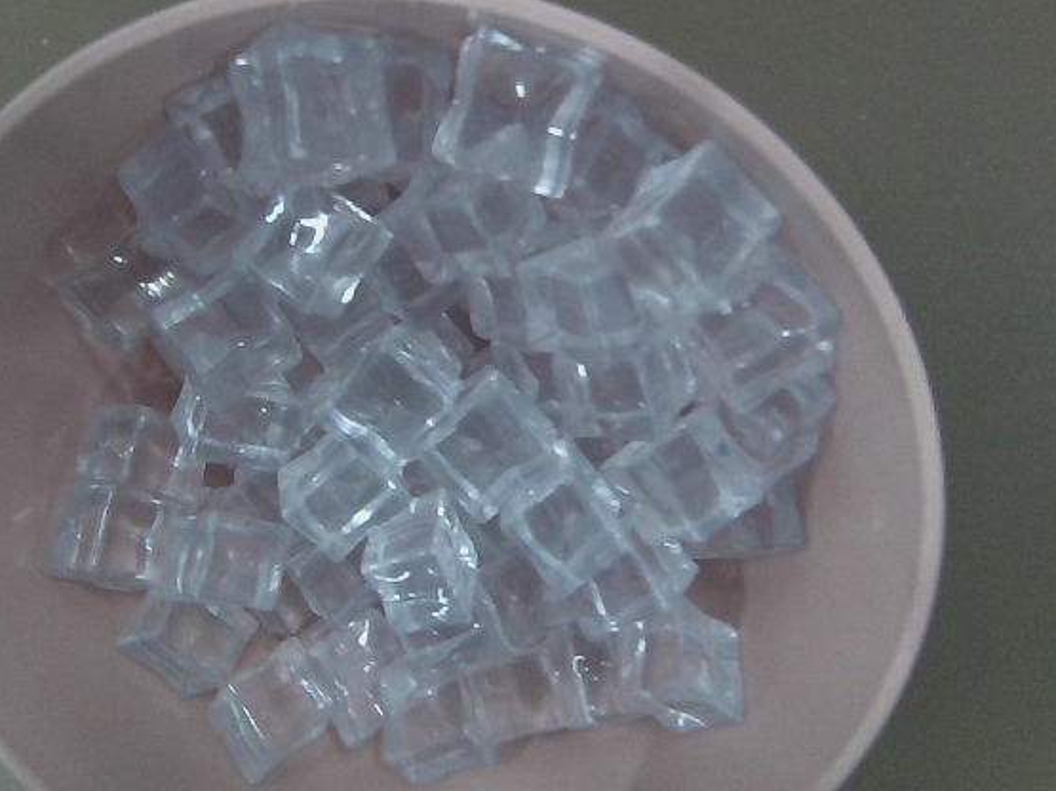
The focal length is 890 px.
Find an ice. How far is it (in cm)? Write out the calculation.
Location: (193, 643)
Opposite edges: (142, 607), (233, 666)
Span in pixels = √((233 − 142)² + (666 − 607)²) = 108 px
Actual span ≈ 2.7 cm
Depth = focal length × actual span / span in pixels = 890 × 2.7 / 108 = 22.2 cm
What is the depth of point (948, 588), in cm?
26.5
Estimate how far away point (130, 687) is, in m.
0.21
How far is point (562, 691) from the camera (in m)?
0.22
